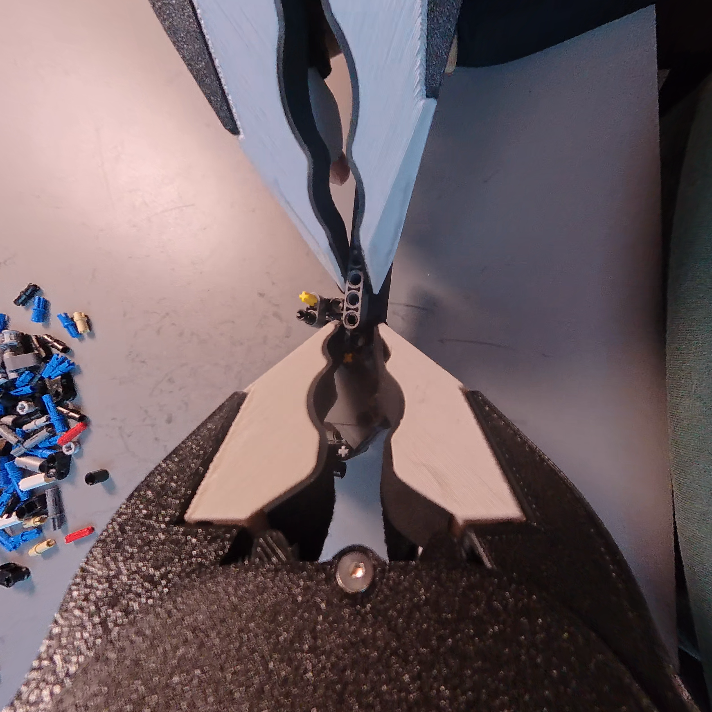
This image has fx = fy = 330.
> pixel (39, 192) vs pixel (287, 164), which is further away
pixel (39, 192)
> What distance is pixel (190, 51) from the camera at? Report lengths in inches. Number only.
3.9
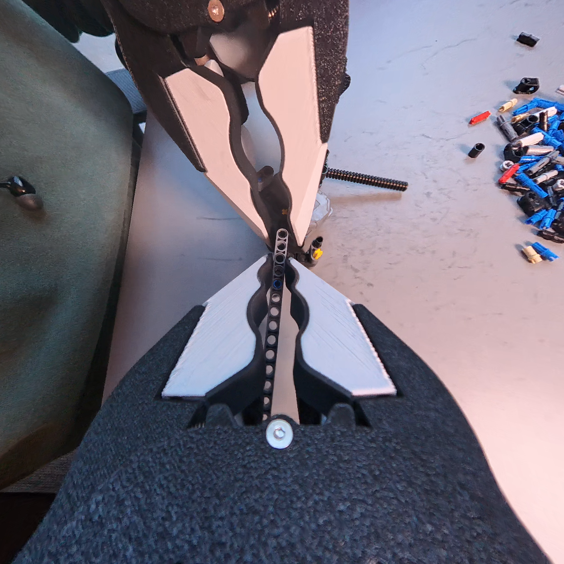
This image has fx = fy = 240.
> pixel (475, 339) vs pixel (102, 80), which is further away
pixel (102, 80)
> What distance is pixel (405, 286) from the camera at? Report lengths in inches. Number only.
6.8
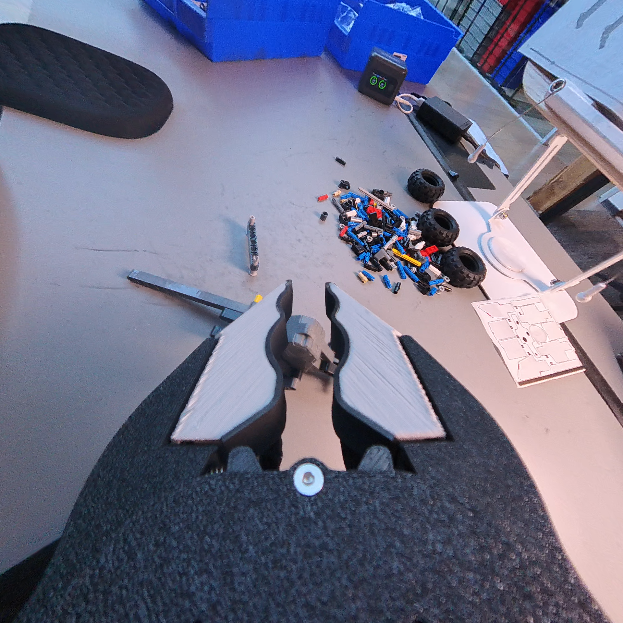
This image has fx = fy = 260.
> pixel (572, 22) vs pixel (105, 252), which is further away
pixel (572, 22)
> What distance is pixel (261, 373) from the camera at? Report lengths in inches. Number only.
3.2
